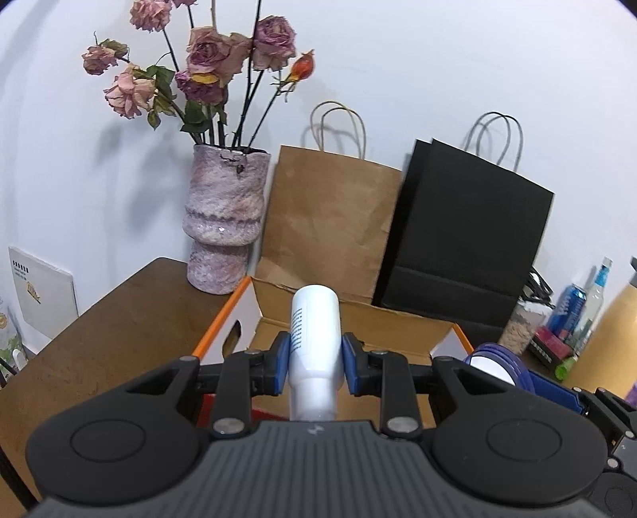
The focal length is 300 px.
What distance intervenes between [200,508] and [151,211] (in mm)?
633

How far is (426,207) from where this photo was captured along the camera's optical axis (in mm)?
408

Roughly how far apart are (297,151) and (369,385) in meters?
0.430

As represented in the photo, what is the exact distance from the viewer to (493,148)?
0.459 metres

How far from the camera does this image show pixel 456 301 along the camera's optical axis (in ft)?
1.474

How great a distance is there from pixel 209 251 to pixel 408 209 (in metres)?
0.317

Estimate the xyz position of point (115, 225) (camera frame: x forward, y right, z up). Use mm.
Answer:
(569, -464, 93)

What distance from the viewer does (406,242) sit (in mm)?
426

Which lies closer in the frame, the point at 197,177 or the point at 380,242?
the point at 197,177

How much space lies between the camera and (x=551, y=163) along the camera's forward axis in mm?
449

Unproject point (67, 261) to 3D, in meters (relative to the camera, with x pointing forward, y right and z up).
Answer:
(0.617, -0.700, 0.012)

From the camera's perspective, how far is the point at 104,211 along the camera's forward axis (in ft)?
1.830

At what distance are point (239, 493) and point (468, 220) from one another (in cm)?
45.6

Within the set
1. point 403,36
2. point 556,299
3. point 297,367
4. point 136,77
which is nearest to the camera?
point 297,367

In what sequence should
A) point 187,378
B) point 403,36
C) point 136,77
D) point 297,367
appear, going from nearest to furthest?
point 187,378 → point 297,367 → point 136,77 → point 403,36

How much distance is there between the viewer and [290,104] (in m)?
0.463

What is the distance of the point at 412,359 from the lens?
1.417 ft

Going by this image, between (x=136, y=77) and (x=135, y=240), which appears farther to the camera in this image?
(x=135, y=240)

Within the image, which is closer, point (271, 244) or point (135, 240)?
point (271, 244)

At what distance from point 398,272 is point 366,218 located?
9.9cm

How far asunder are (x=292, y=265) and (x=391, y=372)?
41.7 centimetres

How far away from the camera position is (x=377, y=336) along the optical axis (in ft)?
1.444

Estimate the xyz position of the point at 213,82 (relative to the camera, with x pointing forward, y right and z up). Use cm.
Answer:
(28.1, -11.8, 21.1)
